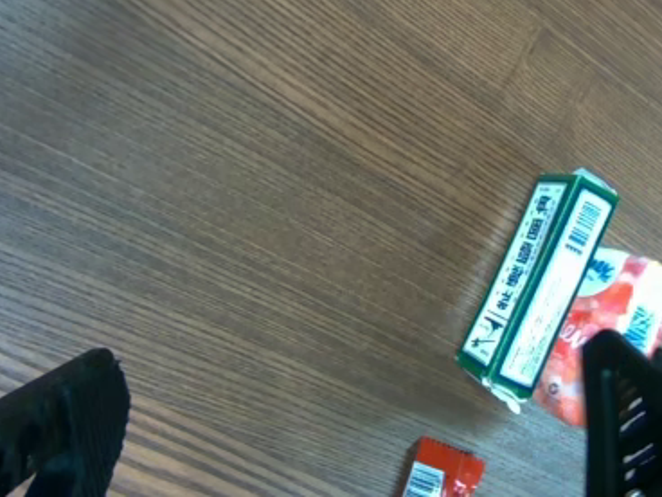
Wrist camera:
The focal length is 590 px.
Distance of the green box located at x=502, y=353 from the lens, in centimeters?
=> 23.5 cm
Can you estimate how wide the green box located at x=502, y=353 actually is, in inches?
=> 1.4 in
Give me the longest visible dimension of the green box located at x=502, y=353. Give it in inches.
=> 3.8 in
